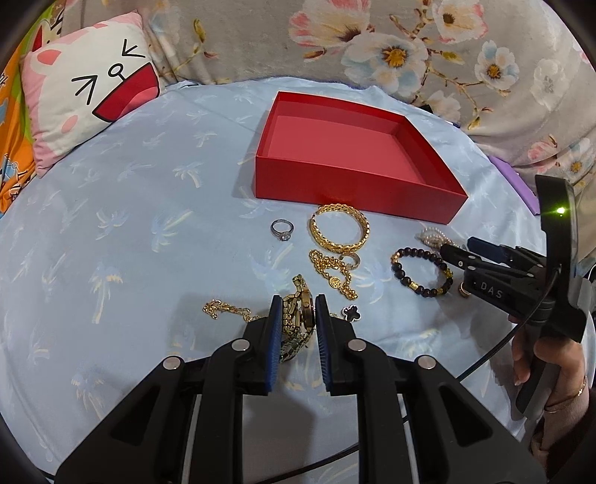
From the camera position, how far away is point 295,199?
0.228m

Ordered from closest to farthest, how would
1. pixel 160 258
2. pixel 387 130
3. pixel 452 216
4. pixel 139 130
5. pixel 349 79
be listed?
pixel 160 258 < pixel 452 216 < pixel 139 130 < pixel 387 130 < pixel 349 79

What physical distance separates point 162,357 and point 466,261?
0.258 meters

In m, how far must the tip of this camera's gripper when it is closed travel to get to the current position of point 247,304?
0.046

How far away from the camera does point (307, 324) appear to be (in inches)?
4.29

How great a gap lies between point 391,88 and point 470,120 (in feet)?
0.930

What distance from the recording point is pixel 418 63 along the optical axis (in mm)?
388

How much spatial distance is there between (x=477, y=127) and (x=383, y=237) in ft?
2.091

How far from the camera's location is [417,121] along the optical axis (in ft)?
1.408

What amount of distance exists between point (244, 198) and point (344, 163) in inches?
5.83

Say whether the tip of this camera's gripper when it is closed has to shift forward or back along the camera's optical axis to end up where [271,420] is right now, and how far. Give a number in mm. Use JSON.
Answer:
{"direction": "back", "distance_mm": 21}

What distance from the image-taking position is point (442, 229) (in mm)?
243

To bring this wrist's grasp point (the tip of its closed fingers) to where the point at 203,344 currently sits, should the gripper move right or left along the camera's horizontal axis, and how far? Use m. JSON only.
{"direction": "left", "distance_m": 0.063}

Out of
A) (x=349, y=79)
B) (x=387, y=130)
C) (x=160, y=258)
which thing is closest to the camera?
(x=160, y=258)

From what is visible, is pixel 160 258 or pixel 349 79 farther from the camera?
pixel 349 79

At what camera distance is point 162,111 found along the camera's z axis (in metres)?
0.341

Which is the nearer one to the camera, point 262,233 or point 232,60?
point 262,233

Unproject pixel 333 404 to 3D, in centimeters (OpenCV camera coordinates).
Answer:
(2.3, 10.6, 12.0)

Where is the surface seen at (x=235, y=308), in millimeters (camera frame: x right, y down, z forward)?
(-44, 48, 154)

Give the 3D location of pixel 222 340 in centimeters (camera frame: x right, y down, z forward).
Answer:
(-5.1, 6.6, 13.8)

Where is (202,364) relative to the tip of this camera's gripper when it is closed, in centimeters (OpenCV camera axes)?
(-3.3, 0.8, -6.3)

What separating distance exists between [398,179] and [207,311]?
7.96 inches

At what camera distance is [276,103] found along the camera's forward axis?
32.1 cm

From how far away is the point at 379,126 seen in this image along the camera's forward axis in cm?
37.8

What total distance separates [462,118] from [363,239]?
64.5cm

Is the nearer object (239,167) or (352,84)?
(239,167)

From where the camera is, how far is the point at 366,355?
2.65 inches
